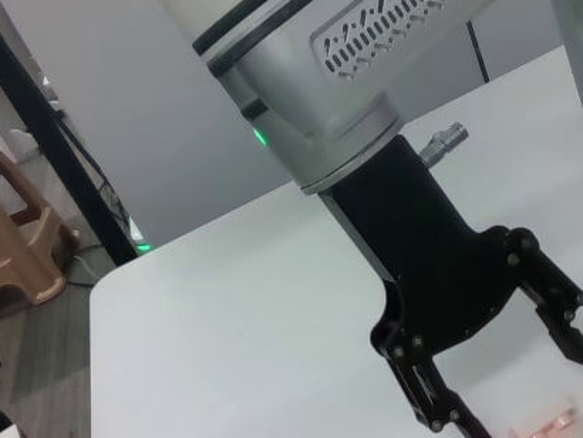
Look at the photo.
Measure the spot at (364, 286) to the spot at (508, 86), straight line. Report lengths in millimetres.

261 millimetres.

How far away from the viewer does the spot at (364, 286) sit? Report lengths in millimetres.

585 millimetres.

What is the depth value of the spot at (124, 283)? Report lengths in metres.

0.737 metres.

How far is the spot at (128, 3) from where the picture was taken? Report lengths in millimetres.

788 millimetres.

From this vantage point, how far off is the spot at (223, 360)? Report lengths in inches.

22.9 inches.

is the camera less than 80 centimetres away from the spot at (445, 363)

Yep.

